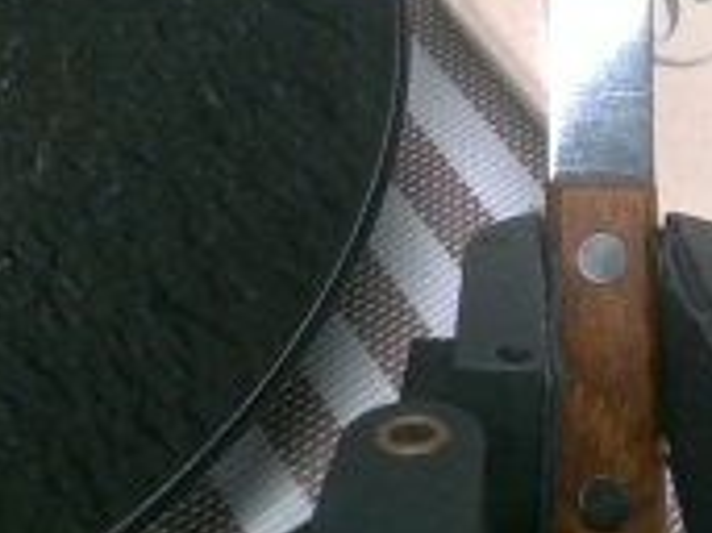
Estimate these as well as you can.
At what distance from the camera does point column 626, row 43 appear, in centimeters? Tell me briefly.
About 9.8 cm from the camera.
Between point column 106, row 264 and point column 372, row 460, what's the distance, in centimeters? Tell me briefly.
I get 10.7 cm.
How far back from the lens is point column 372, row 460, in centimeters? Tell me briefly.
6.6 cm from the camera.
